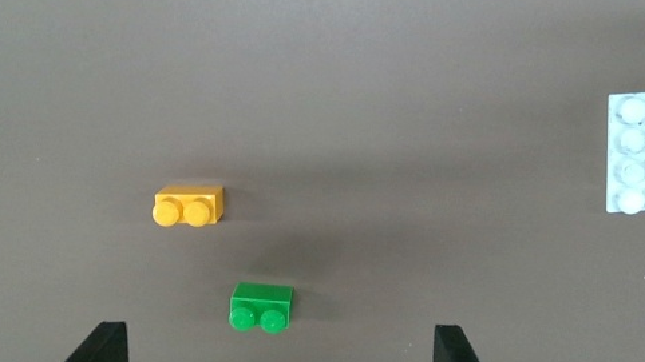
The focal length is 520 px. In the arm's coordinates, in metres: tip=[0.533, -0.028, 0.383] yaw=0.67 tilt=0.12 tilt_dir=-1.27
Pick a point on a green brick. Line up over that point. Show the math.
Green brick: pixel (261, 306)
Spot straight below the gripper: (321, 127)
Gap right in the image ≈ -0.065 m
Gap up in the image ≈ -0.180 m
Image right, in the arm's axes = (cos(yaw), sin(yaw)) = (cos(0.67), sin(0.67)) = (0.784, 0.621)
Image up, in the arm's axes = (-sin(yaw), cos(yaw)) = (-0.621, 0.784)
Move = gap right * image right + gap up * image up = -0.065 * (0.784, 0.621) + (-0.180) * (-0.621, 0.784) = (0.061, -0.181) m
New position = tip + move = (0.533, -0.028) + (0.061, -0.181) = (0.594, -0.209) m
Distance to move = sqrt(0.061^2 + (-0.181)^2) = 0.191 m
Lined up to begin with (within 0.02 m)? 0.191 >= 0.02, so no
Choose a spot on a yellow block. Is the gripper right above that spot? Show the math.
Yellow block: pixel (190, 207)
Spot straight below the gripper: (321, 127)
Gap right in the image ≈ -0.129 m
Gap up in the image ≈ -0.070 m
Image right, in the arm's axes = (cos(yaw), sin(yaw)) = (cos(0.67), sin(0.67)) = (0.784, 0.621)
Image up, in the arm's axes = (-sin(yaw), cos(yaw)) = (-0.621, 0.784)
Move = gap right * image right + gap up * image up = -0.129 * (0.784, 0.621) + (-0.070) * (-0.621, 0.784) = (-0.058, -0.135) m
New position = tip + move = (0.533, -0.028) + (-0.058, -0.135) = (0.475, -0.163) m
Distance to move = sqrt((-0.058)^2 + (-0.135)^2) = 0.147 m
Lined up (within 0.02 m)? 0.147 >= 0.02, so no
